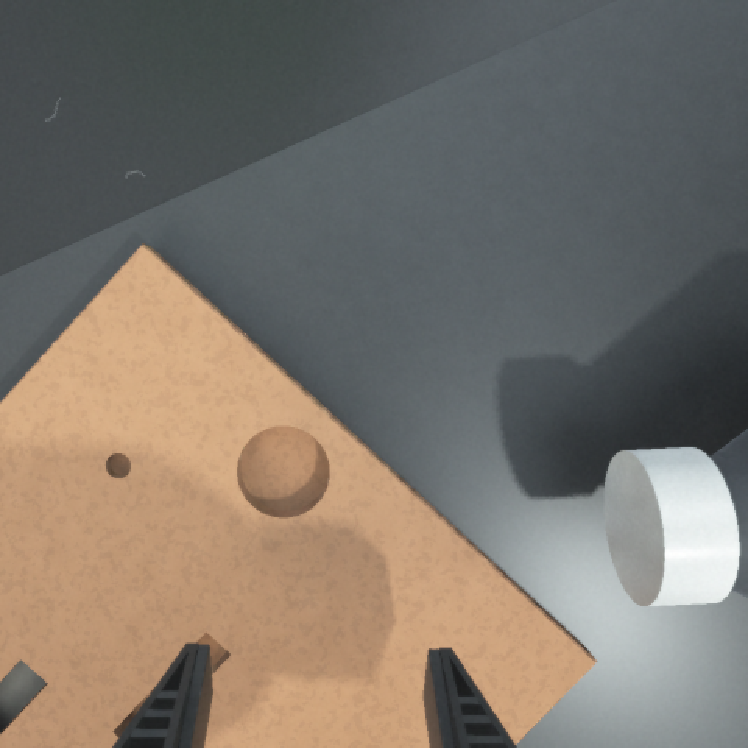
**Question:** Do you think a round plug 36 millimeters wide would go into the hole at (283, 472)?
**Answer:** no

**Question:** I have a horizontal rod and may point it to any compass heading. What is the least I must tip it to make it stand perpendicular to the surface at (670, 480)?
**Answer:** 42 deg

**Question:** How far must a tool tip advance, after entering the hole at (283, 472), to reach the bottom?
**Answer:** 7 millimeters

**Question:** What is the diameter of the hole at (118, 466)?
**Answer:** 6 millimeters

